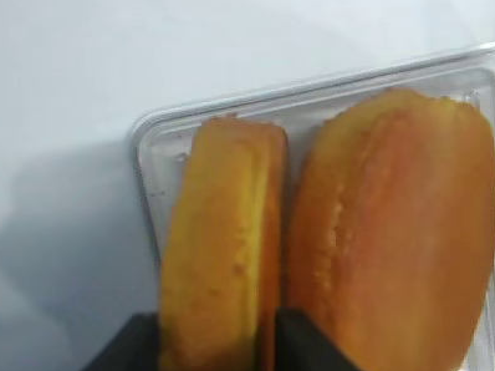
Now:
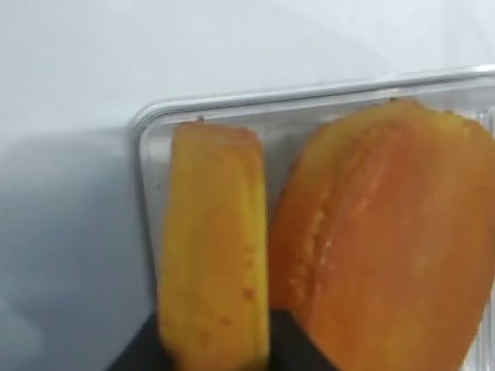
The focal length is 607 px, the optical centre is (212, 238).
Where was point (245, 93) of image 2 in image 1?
[238, 96]
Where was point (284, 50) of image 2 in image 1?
[270, 52]
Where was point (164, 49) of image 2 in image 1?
[158, 61]
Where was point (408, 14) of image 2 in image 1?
[386, 7]
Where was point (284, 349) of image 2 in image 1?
on the gripper
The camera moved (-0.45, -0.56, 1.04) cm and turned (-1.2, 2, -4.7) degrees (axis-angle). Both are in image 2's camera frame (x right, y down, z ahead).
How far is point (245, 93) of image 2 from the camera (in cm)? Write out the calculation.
In image 1: (238, 96)
Lens distortion: small
With the camera's turn undone = (238, 96) rotated by (1.2, -2, 4.7) degrees = (229, 84)
Parallax in x = 229 - 245 = -16 px
Pixels from centre = 229 - 212 = 17 px
Depth = (focal length · move right - pixels from centre · move ahead) / parallax = (607 · (-0.45) - 17 · 1.04) / (-16) = (-273.15 - 17.68) / (-16) = -290.83 / (-16) = 18.2 cm
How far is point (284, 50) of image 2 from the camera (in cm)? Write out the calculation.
In image 1: (270, 52)
Lens distortion: small
With the camera's turn undone = (270, 52) rotated by (1.2, -2, 4.7) degrees = (265, 43)
Parallax in x = 265 - 284 = -19 px
Pixels from centre = 265 - 212 = 53 px
Depth = (focal length · move right - pixels from centre · move ahead) / parallax = (607 · (-0.45) - 53 · 1.04) / (-19) = (-273.15 - 55.12) / (-19) = -328.27 / (-19) = 17.3 cm
